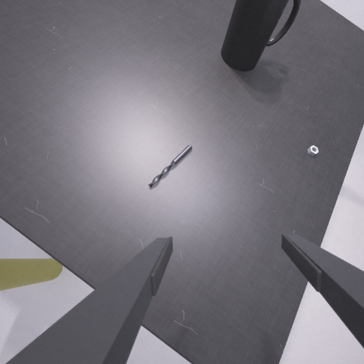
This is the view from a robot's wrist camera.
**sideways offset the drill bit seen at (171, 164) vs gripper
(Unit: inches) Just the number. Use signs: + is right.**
-2.2

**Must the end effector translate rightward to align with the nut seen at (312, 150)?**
Yes.

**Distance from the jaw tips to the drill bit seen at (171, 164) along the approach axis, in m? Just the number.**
0.120

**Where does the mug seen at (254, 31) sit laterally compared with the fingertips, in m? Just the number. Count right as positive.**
0.052

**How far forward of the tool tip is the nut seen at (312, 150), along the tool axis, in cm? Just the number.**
19.3

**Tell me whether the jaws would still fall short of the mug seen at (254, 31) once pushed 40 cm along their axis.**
No.

